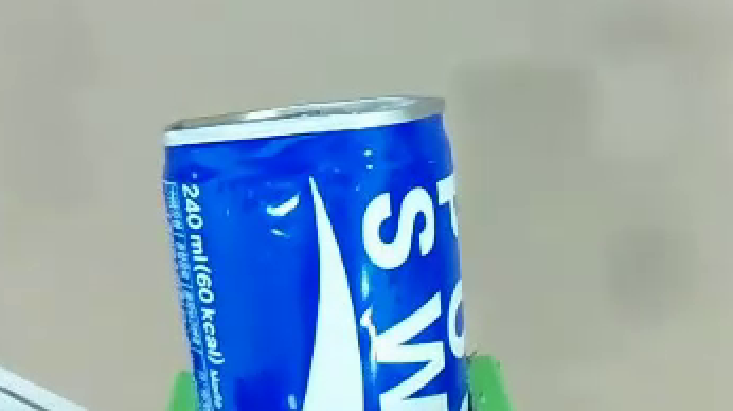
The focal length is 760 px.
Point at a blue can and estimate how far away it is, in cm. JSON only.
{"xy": [310, 215], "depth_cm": 11.2}
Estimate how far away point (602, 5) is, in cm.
31.6
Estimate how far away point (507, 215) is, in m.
0.340
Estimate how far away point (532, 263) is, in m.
0.342
